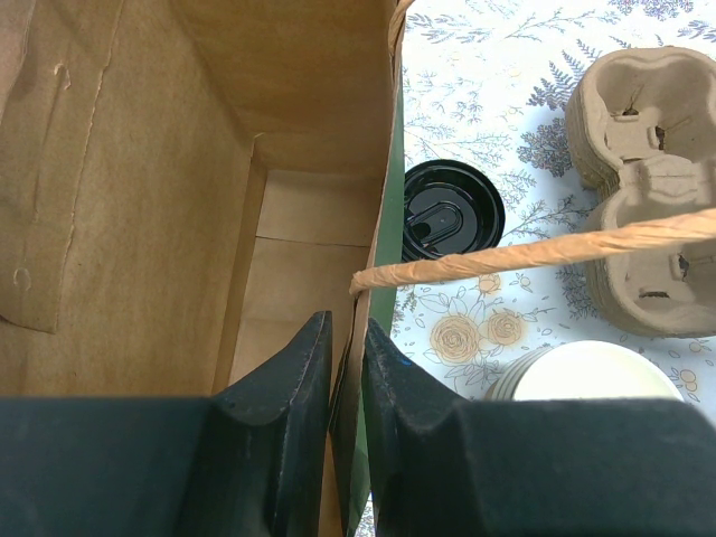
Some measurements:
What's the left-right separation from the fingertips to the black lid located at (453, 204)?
right: 8.4 cm
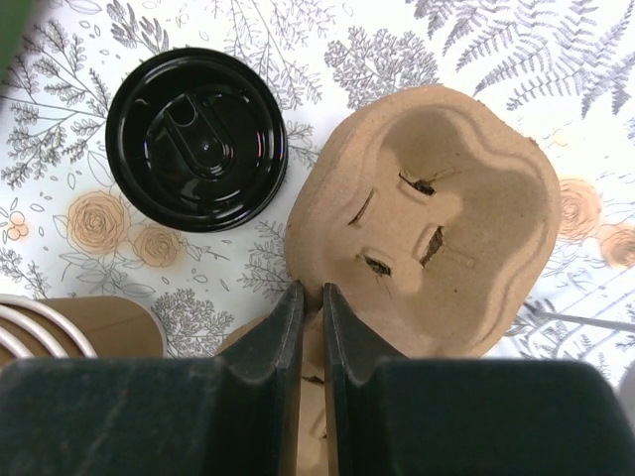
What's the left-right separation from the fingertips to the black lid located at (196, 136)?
left: 6.4 cm
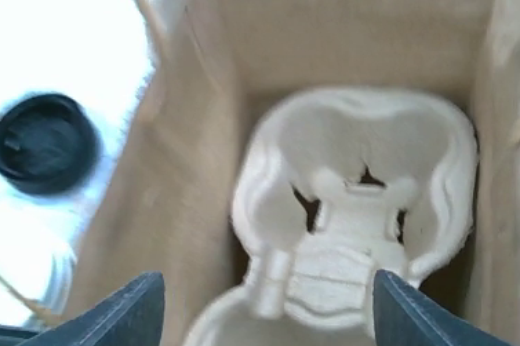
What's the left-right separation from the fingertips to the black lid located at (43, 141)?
left: 20.3 cm
